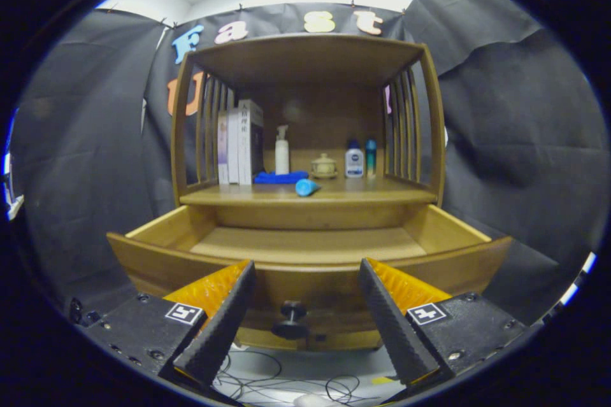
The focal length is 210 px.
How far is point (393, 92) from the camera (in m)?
0.540
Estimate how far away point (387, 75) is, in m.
0.518
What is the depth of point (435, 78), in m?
0.312
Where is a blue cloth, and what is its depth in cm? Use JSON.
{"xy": [267, 178], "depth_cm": 56.5}
